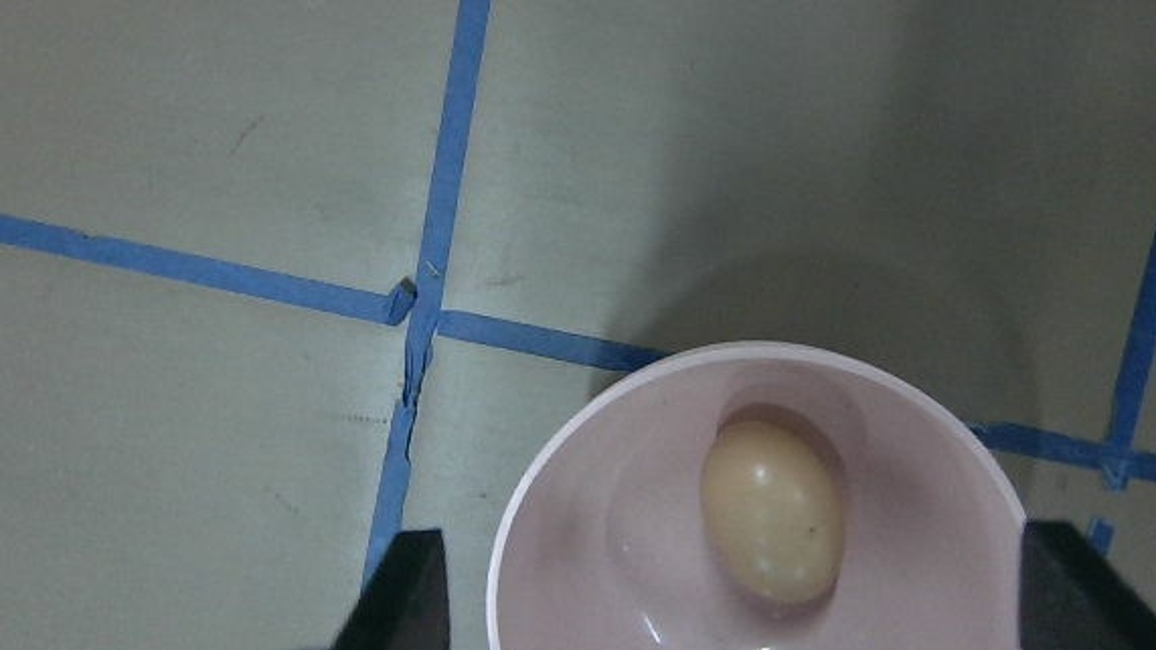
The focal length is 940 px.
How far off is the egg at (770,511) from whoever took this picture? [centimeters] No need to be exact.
The depth is 28 cm.

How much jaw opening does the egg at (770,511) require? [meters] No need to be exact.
0.04 m, roughly.

